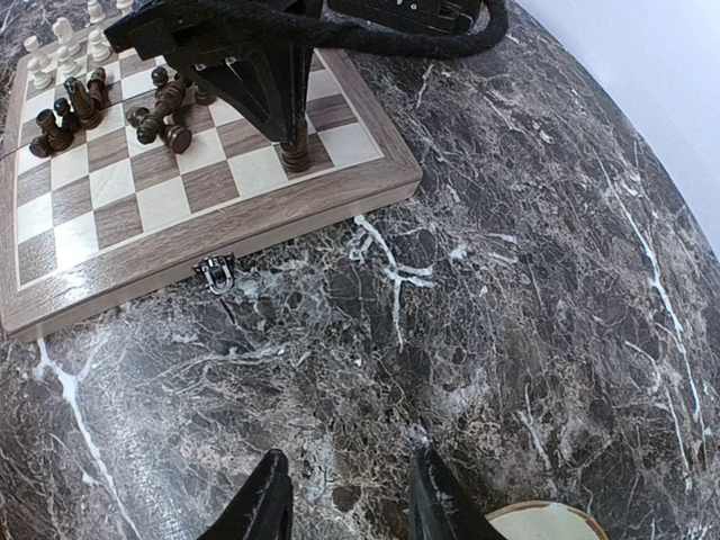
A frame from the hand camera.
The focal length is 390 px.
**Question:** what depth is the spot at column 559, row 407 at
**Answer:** 223 mm

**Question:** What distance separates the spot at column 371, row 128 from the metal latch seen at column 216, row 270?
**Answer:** 137 mm

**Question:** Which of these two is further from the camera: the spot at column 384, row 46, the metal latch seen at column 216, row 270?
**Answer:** The metal latch seen at column 216, row 270

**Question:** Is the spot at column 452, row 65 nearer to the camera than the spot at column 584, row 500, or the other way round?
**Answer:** The spot at column 584, row 500

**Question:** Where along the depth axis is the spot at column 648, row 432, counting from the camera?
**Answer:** 223 mm

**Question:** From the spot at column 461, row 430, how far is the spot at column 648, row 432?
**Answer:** 173 mm

